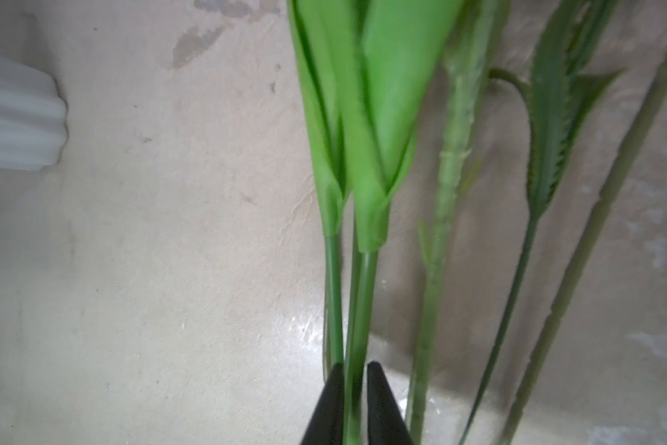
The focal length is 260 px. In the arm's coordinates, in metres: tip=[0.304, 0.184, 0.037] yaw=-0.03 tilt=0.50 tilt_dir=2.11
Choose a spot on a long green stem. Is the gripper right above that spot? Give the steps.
Long green stem: at (653, 104)
Spot straight below the gripper: (373, 349)
Offset right in the image ≈ 0.092 m
Offset up in the image ≈ 0.090 m
Image right, in the arm's axes = (cos(yaw), sin(yaw)) = (cos(-0.03), sin(-0.03)) = (1.000, -0.030)
Image up, in the arm's axes = (-sin(yaw), cos(yaw)) = (0.030, 1.000)
Move = offset right * image right + offset up * image up = 0.092 * (1.000, -0.030) + 0.090 * (0.030, 1.000) = (0.095, 0.087) m
Target = tip + move = (0.304, 0.184) + (0.095, 0.087) = (0.399, 0.271) m
Length of the move = sqrt(0.095^2 + 0.087^2) = 0.129 m
Lined up (within 0.02 m)? 0.129 >= 0.02, so no
